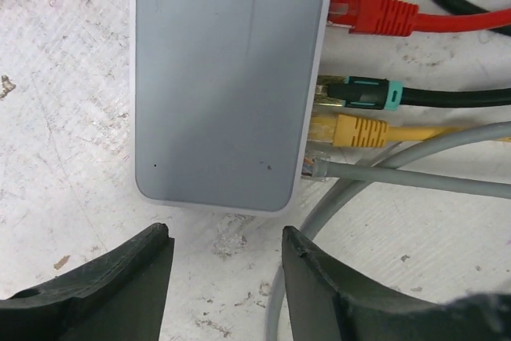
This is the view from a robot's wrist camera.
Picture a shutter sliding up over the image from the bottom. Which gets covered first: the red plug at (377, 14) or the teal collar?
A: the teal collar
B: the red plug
A
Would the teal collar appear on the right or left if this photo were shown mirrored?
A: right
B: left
B
